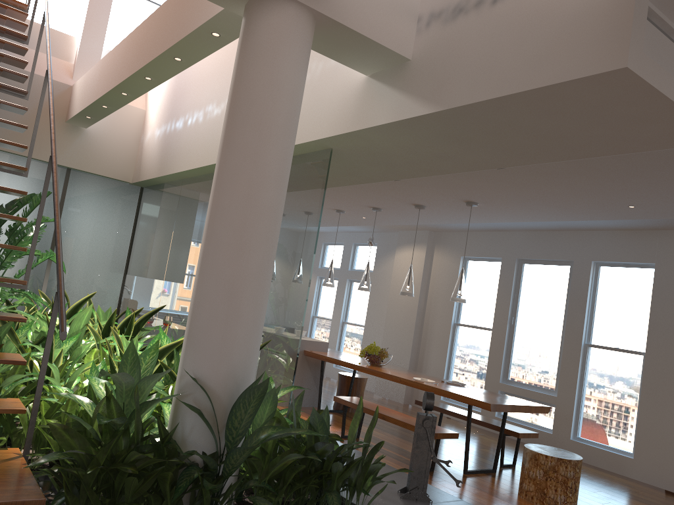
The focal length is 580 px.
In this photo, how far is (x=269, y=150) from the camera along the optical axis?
246 cm

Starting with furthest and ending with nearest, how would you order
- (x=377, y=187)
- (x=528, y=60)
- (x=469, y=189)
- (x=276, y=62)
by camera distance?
1. (x=377, y=187)
2. (x=469, y=189)
3. (x=276, y=62)
4. (x=528, y=60)

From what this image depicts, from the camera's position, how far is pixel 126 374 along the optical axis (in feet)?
7.27

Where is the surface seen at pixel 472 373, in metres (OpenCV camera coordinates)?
(1.91, 1.70, 8.23)

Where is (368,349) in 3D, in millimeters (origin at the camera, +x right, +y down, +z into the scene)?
(356, 1106, 6649)

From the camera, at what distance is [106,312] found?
5359 mm

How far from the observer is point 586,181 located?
436 centimetres

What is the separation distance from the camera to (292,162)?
13.0 ft

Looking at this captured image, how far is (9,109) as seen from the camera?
13.7 feet

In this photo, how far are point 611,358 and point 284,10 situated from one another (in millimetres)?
5849

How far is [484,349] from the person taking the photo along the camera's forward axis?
8.13 metres

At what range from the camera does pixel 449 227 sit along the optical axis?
8.59m

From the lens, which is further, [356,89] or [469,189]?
[469,189]

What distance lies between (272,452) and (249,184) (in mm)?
1252

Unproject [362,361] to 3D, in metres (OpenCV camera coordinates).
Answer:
(0.31, 1.32, 7.05)

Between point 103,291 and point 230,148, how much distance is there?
4404mm

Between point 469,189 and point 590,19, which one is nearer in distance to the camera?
point 590,19

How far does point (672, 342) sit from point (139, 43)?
586 centimetres

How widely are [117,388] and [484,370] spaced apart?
21.4ft

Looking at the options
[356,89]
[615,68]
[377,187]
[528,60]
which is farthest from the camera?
[377,187]

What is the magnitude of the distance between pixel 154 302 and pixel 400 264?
4857 millimetres

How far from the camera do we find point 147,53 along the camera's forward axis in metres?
3.96

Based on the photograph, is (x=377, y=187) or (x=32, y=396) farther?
(x=377, y=187)
